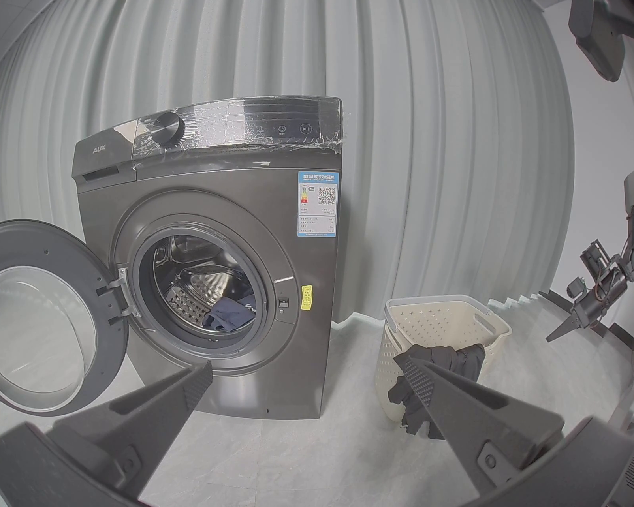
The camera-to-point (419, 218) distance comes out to 96 cm.
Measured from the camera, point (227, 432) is 47 cm away.
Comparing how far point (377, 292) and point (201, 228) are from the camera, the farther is point (377, 292).
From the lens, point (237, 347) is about 43 cm away.
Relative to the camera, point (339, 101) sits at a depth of 29 cm.
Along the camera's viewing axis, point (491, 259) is 109 cm out.
